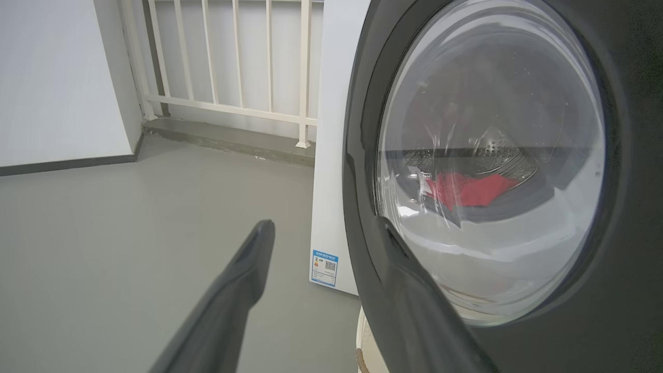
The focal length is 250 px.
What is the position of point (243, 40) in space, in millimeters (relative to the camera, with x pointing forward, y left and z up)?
(1074, 377, 601)

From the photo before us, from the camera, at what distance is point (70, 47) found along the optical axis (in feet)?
2.946

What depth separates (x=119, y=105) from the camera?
1073 millimetres

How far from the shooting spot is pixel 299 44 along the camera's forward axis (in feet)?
3.361

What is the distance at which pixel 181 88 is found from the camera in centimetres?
128.2

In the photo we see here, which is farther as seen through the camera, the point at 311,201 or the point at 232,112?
the point at 232,112

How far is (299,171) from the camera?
120.2cm

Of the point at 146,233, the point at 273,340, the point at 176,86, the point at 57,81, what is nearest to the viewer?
the point at 273,340

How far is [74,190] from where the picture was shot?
91.8 centimetres

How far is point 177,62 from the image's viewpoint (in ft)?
3.989

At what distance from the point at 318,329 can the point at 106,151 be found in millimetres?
1207

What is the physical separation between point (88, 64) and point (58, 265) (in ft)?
2.579

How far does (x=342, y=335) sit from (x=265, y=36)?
1.096 metres

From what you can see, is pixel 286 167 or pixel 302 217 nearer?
pixel 302 217

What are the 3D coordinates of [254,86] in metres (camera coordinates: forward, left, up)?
(1.163, 0.352, 0.434)

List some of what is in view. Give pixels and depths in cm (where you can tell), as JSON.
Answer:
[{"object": "door", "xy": [518, 171]}, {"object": "small blue label", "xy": [323, 266], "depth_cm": 60.6}, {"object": "white railing", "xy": [238, 68], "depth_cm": 112.9}]

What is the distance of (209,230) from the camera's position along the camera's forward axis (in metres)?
0.799

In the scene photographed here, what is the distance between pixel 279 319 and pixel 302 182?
2.052ft
